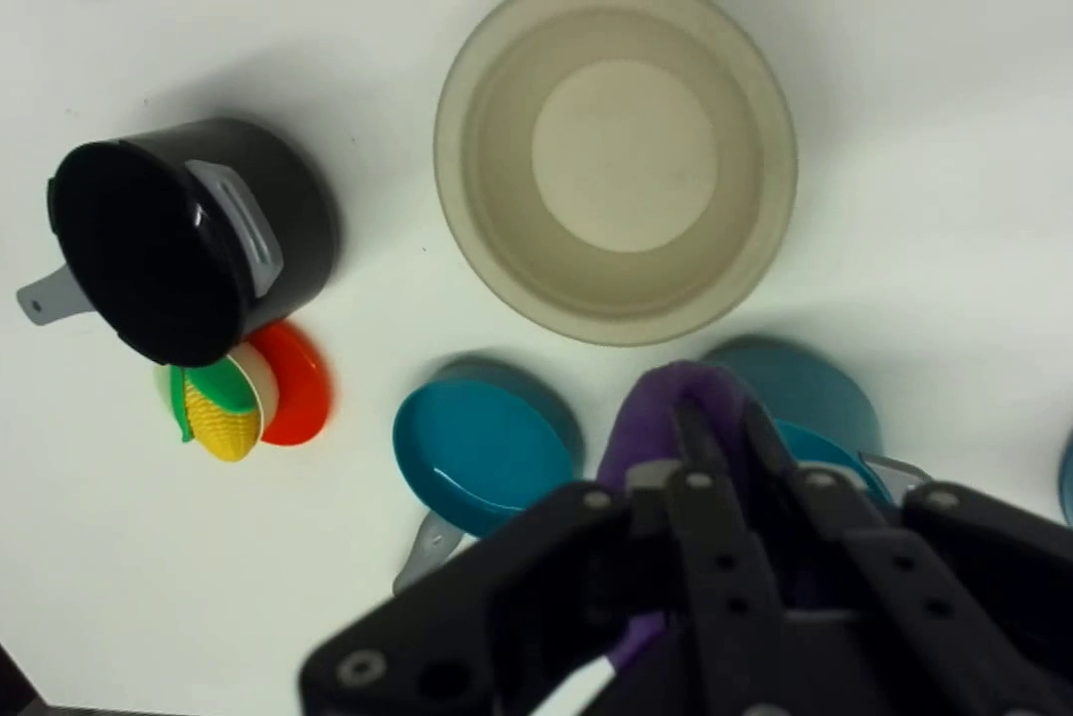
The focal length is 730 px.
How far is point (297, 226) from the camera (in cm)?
35.4
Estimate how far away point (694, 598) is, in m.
0.091
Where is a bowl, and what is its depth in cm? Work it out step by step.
Position in the image: (619, 162)
Edge pixels: (436, 172), (796, 172)
Apparent size = 796 - 436 = 360 px
True size ≈ 15.3 cm
Depth = focal length · true size / apparent size = 730 · 15.3 / 360 = 31.0 cm
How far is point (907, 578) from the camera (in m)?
0.095
